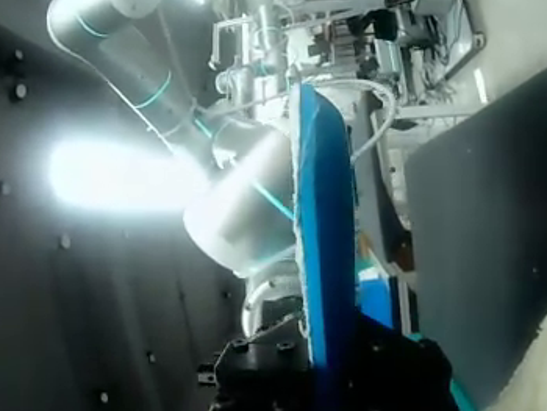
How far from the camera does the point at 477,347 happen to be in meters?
0.38

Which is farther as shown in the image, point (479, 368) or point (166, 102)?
point (166, 102)

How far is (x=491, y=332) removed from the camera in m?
0.33

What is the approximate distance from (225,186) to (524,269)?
12.83 inches

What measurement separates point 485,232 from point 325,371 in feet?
1.17

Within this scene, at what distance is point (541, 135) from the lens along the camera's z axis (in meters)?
0.18

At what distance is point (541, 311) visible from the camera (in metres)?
0.21

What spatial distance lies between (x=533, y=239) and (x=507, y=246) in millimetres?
61

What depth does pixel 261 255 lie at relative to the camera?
366 mm

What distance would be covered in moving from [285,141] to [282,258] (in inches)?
5.12

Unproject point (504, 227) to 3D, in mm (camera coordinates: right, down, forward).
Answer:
(235, 27, 281)

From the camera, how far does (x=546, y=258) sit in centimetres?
19.9

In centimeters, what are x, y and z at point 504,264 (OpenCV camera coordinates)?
(24.2, 6.9, 28.8)

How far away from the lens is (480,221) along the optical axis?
0.34 m

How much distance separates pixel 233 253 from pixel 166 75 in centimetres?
38.0

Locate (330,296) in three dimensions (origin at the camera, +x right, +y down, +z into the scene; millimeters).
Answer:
(12, 20, 70)

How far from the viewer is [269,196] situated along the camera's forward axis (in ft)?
1.17

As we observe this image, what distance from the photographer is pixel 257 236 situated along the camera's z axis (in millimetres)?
362

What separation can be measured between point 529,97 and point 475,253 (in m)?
0.25
